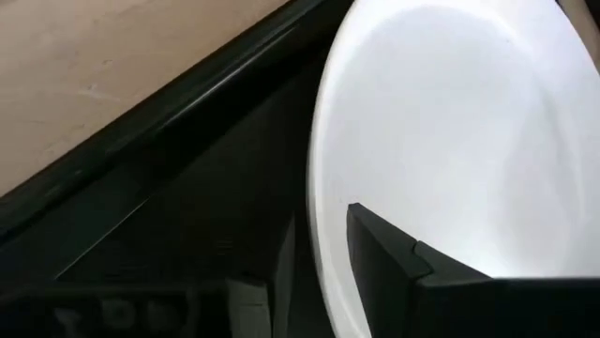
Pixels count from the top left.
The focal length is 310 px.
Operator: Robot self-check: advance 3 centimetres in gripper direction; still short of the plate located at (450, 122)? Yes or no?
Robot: Yes.
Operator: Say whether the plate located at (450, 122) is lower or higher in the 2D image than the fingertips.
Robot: In the 2D image, the plate located at (450, 122) appears higher than the fingertips.
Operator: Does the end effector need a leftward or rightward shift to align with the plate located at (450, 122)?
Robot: The plate located at (450, 122)? right.
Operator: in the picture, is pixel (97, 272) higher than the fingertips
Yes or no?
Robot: No.
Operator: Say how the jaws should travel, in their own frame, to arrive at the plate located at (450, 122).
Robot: Shift 7.3 centimetres right, 2.0 centimetres up and 6.8 centimetres forward.
